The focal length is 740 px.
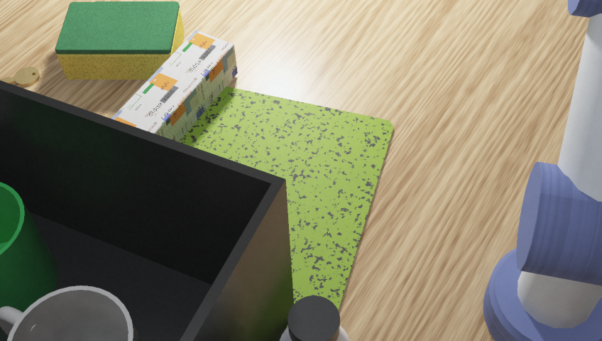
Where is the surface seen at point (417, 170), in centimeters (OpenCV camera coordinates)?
(10.4, 0.0, 66.1)

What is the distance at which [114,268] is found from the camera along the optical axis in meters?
0.600

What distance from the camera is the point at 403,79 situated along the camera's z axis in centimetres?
73.0

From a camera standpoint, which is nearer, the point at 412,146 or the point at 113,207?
the point at 113,207

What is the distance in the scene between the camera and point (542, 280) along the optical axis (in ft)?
1.636

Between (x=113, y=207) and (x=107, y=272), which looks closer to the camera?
(x=113, y=207)

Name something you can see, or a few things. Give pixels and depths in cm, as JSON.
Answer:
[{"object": "sponge", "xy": [118, 39], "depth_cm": 71.1}, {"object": "key", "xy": [24, 77], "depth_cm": 74.0}]

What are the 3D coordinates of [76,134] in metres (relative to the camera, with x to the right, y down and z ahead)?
(-0.150, -0.024, 0.496)

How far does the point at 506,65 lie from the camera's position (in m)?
0.739

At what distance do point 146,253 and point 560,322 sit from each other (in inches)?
12.53

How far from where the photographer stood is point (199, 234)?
53.0 centimetres

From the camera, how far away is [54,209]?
1.996 feet

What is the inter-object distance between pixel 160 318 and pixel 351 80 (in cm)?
30.3

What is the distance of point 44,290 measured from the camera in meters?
0.574

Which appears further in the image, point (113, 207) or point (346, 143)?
point (346, 143)

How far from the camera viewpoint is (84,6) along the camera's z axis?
0.742 metres

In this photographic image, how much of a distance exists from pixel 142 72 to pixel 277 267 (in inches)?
12.47

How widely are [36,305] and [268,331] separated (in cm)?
15.6
